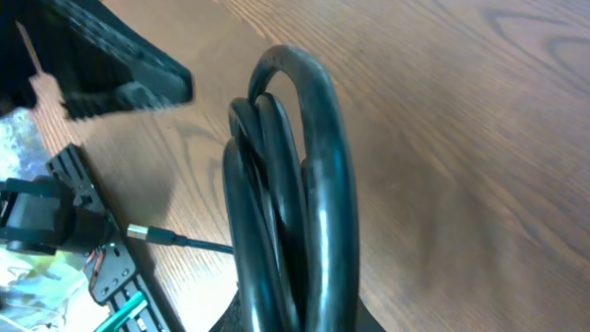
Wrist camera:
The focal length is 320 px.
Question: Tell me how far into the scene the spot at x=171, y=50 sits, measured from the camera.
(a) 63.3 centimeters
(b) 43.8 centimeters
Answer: a

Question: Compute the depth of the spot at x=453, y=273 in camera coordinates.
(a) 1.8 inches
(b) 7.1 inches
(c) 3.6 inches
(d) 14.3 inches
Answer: d

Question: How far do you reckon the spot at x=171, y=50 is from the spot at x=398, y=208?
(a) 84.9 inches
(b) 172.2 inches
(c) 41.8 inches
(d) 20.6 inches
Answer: d

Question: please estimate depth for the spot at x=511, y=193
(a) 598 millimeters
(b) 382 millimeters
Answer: b

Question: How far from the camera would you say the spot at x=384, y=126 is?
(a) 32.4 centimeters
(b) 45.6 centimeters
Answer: b

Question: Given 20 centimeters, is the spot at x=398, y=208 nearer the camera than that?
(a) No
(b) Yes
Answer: a

